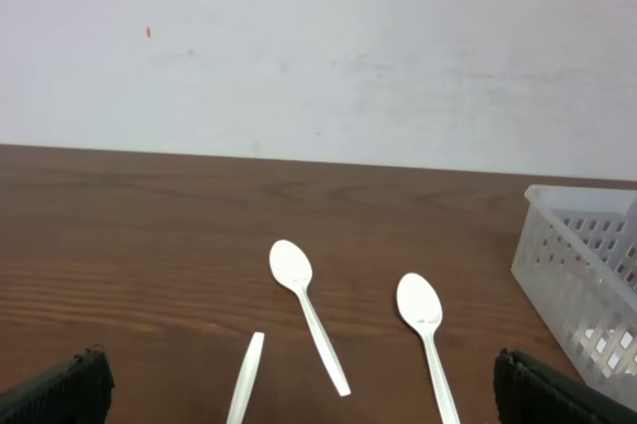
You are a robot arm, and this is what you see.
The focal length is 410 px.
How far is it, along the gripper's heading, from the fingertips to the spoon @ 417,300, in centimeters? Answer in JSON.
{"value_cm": 22.0}
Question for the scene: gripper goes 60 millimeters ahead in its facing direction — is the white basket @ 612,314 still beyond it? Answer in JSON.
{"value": true}
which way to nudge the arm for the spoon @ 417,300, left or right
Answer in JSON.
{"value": "right"}
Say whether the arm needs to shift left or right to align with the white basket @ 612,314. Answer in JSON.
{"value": "right"}
